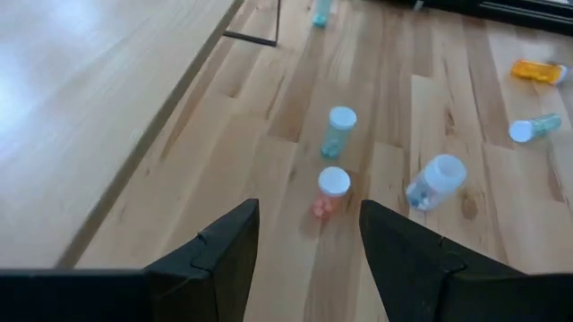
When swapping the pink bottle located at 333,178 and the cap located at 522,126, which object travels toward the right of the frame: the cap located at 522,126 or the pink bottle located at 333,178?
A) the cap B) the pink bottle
B) the pink bottle

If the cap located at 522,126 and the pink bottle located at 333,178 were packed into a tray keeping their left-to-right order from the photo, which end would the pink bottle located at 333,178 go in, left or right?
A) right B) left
B) left

